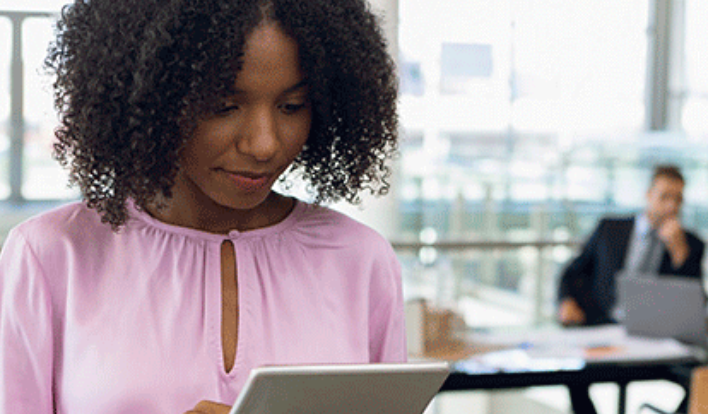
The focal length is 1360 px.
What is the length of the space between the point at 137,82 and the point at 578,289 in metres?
4.69

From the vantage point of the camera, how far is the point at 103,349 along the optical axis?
151cm

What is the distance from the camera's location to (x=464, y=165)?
14611 mm

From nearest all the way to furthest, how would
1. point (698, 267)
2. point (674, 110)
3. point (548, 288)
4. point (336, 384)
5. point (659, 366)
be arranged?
1. point (336, 384)
2. point (659, 366)
3. point (698, 267)
4. point (548, 288)
5. point (674, 110)

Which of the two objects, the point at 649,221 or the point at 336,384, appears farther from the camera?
the point at 649,221

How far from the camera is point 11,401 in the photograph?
1501 millimetres

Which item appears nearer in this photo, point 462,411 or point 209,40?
point 209,40

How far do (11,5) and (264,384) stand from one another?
12.3 m

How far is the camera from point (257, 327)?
1.57 m

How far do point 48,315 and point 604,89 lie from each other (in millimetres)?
14645

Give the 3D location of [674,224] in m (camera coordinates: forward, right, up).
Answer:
(5.76, 1.37, -0.08)

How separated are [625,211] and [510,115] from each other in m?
4.69

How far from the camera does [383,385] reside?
4.40ft

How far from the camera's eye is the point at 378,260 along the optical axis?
5.49ft

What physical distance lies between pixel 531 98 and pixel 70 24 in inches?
549

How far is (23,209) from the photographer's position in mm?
12524

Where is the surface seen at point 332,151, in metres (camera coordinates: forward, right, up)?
(1.71, -0.03, 0.07)

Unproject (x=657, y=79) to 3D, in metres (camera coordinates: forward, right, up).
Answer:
(15.90, 3.56, 1.50)

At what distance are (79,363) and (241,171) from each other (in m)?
0.27

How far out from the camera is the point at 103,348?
1509 mm

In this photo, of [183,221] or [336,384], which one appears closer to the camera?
[336,384]

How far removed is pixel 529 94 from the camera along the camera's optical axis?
15283 mm

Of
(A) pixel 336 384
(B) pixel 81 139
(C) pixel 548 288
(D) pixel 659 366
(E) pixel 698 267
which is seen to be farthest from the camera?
(C) pixel 548 288
